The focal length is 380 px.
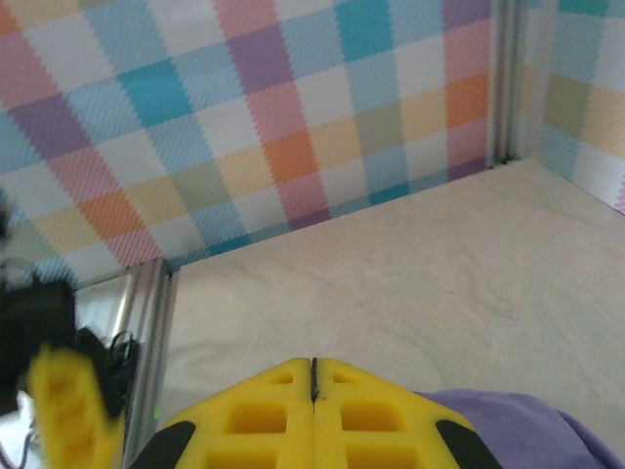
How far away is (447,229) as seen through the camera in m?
0.624

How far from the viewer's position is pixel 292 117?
0.665 metres

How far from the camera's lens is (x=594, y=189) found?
596 mm

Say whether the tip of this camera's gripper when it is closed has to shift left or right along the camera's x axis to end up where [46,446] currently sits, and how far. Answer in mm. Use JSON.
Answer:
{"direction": "left", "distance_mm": 93}

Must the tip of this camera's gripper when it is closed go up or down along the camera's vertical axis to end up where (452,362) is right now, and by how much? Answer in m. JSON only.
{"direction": "down", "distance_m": 0.113}

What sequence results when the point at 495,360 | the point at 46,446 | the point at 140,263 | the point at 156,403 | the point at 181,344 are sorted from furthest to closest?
the point at 140,263 > the point at 181,344 > the point at 156,403 > the point at 495,360 > the point at 46,446

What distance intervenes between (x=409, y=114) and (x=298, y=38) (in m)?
0.246

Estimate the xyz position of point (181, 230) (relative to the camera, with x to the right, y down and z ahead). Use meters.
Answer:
(-0.246, -0.011, 0.744)

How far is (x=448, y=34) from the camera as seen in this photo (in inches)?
25.20

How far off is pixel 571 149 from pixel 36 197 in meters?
0.897

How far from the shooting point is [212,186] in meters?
0.706

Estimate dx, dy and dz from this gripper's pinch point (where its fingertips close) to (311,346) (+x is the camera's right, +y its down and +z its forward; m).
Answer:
(0.003, 0.112, 0.419)

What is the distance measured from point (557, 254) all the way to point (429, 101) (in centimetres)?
34.5

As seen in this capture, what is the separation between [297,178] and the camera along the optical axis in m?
0.733

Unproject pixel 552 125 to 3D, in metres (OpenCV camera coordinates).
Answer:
(0.413, -0.187, 0.643)

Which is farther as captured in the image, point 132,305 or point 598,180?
point 132,305

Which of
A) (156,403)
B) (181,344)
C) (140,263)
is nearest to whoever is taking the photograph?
(156,403)

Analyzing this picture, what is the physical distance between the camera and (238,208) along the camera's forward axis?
74.5 cm

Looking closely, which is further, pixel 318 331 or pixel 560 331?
pixel 318 331

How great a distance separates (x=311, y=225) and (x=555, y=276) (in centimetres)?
44.3

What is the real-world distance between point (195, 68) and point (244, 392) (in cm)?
61.3

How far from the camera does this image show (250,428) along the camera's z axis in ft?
0.244

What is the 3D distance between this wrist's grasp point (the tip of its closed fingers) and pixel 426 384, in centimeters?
38.7

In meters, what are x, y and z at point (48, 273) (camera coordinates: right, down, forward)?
(-0.503, 0.072, 0.737)

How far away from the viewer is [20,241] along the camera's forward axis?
0.690m

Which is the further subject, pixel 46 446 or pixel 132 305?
pixel 132 305

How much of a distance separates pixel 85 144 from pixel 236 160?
245mm
